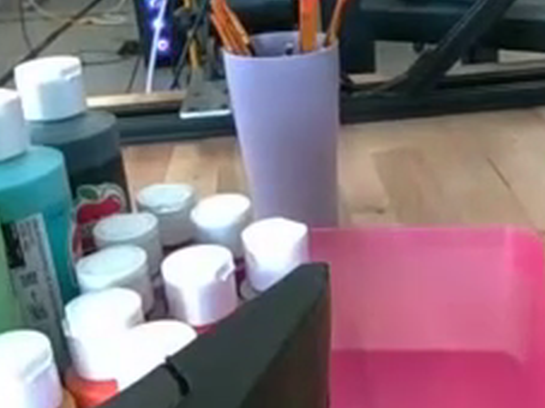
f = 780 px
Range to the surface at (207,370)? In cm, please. About 7.6 centimeters.
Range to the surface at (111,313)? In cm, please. About 27.5 centimeters.
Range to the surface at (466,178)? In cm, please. About 51.9 centimeters.
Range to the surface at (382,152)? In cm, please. About 56.7 centimeters.
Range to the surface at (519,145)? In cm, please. About 55.5 centimeters.
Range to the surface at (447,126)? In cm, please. About 60.0 centimeters.
